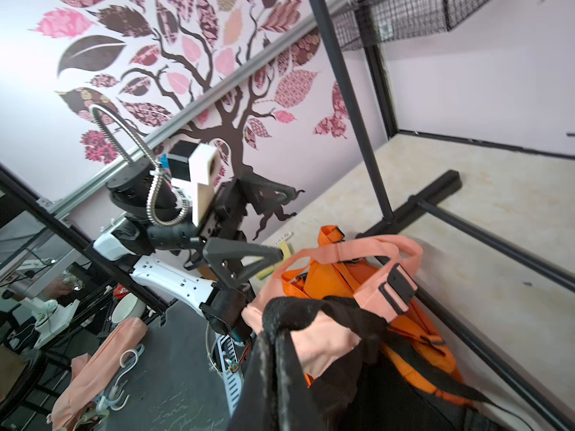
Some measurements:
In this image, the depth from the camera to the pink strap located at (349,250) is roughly 54.1 centimetres.
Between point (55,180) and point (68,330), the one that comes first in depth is point (55,180).
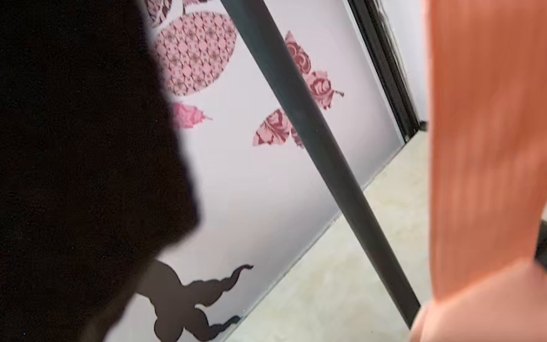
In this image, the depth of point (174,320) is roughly 68.9 centimetres.
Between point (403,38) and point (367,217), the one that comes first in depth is point (367,217).
